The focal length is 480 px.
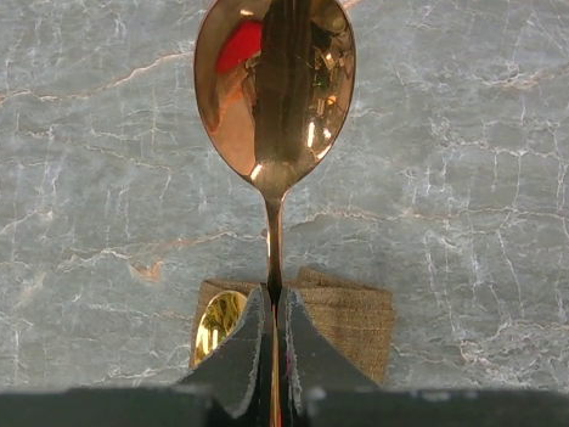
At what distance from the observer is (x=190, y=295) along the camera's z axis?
25.6 cm

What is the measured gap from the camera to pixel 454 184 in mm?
244

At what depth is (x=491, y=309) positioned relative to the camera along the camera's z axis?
221 millimetres

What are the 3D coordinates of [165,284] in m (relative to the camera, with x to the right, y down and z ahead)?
(-0.066, 0.039, 0.262)

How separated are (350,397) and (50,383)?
274 millimetres

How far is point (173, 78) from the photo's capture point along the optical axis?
305 mm

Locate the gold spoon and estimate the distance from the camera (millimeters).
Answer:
(275, 76), 127 millimeters

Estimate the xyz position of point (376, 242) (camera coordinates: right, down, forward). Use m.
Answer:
(0.047, 0.015, 0.243)

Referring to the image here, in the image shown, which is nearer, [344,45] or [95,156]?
[344,45]

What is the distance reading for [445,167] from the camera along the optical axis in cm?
24.8

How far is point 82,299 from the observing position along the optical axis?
27.0 centimetres

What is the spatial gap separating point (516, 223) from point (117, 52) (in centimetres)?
26.8

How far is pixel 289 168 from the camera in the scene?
0.132 m

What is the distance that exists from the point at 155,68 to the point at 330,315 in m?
0.198

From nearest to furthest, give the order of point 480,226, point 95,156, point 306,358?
point 306,358 < point 480,226 < point 95,156

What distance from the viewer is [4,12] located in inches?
14.17

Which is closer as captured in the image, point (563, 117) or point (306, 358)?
point (306, 358)

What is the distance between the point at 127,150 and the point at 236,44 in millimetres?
190
